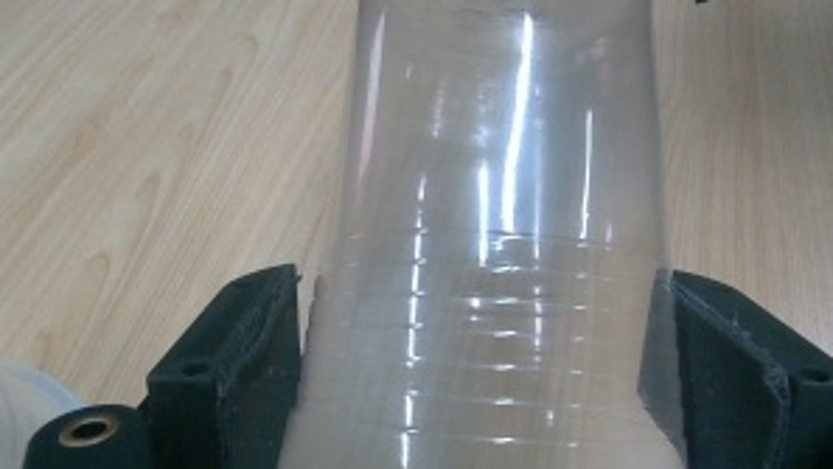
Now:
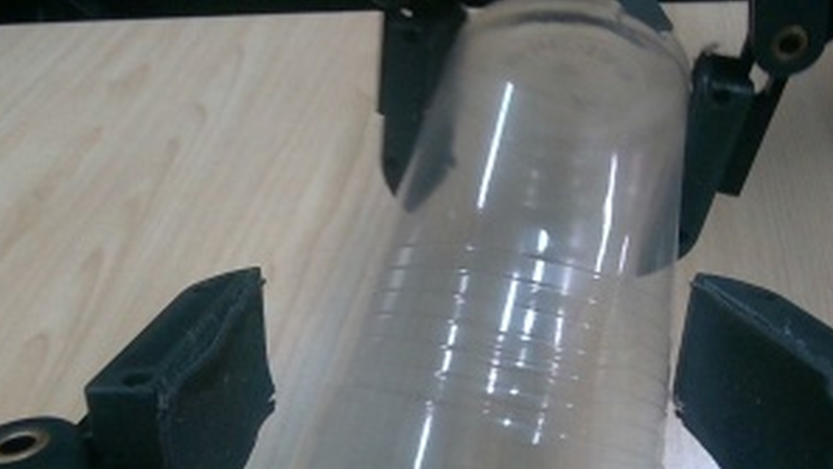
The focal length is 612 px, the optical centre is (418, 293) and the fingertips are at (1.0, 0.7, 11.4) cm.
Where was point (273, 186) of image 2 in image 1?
[328, 115]
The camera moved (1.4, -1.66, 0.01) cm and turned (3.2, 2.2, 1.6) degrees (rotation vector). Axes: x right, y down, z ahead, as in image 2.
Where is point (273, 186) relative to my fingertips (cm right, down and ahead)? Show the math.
In image 1: (328, 115)
Lens distortion: small
Without the rotation = (328, 115) rotated by (-3.2, -2.2, -1.6) degrees = (301, 153)
Disparity in y = 153 − 186 = -33 px
Pixels from centre = 153 − 293 = -140 px
Depth = (focal length × move down − pixels from centre × move ahead) ÷ disparity = (612 × (-1.66) − (-140) × 0.01) ÷ (-33) = (-1015.92 − (-1.4)) ÷ (-33) = -1014.52 ÷ (-33) = 30.7 cm
Right of the camera = (x − centre x) × depth ÷ focal length = (273 − 418) × 30.7 ÷ 612 = -7.3 cm
Down from the camera = (y − centre y) × depth ÷ focal length = (186 − 293) × 30.7 ÷ 612 = -5.4 cm
From the fingertips = (right, down, depth) − fingertips = (-7.3, -5.4, 30.7) − (1.0, 0.7, 11.4) = (-8.3, -6.1, 19.3) cm
Is that point where the fingertips would close? no
